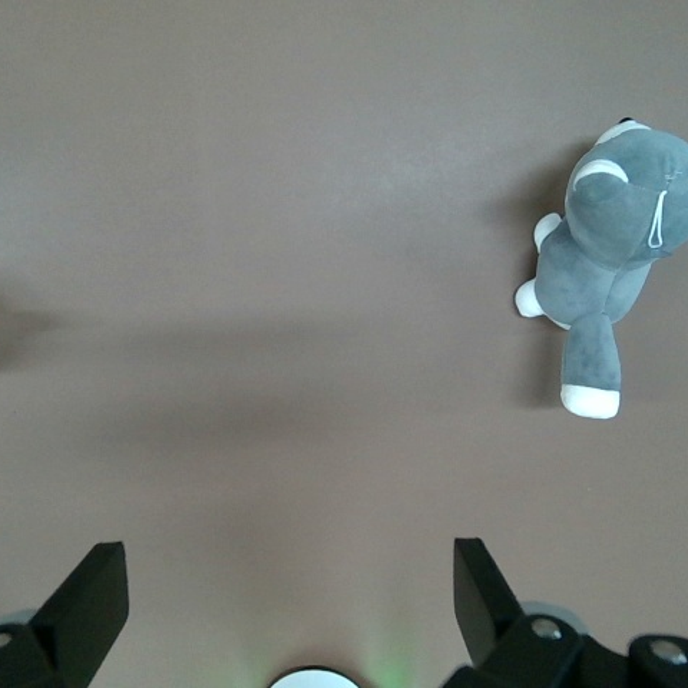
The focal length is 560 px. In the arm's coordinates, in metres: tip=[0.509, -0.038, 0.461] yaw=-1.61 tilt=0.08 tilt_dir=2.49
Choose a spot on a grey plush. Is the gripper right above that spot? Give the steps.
Grey plush: pixel (618, 251)
Where the gripper would land: (331, 325)
Offset right in the image ≈ 0.252 m
Offset up in the image ≈ 0.079 m
Image right, in the arm's axes = (cos(yaw), sin(yaw)) = (cos(-1.61), sin(-1.61)) = (-0.039, -0.999)
Image up, in the arm's axes = (-sin(yaw), cos(yaw)) = (0.999, -0.039)
Move = offset right × image right + offset up × image up = 0.252 × (-0.039, -0.999) + 0.079 × (0.999, -0.039) = (0.069, -0.255) m
New position = tip + move = (0.509, -0.038) + (0.069, -0.255) = (0.578, -0.293) m
Distance to move = √(0.069² + (-0.255)²) = 0.264 m
Lined up (within 0.02 m)? 0.264 ≥ 0.02, so no
